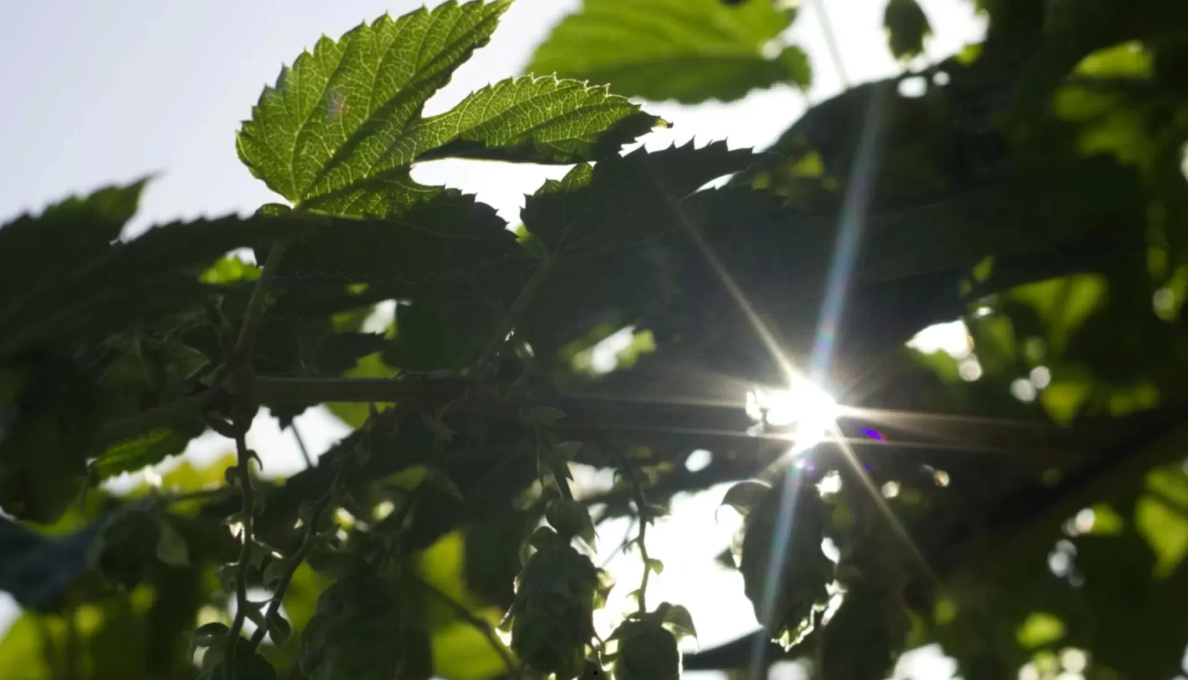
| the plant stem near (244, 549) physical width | 0.2 cm |
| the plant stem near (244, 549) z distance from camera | 43.4 cm |
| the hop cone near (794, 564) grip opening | 2.1 cm |
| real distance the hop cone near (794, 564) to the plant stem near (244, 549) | 13.0 cm |
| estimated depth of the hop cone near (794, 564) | 42.9 cm |
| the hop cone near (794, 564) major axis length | 3.7 cm |
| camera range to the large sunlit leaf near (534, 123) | 44.8 cm |
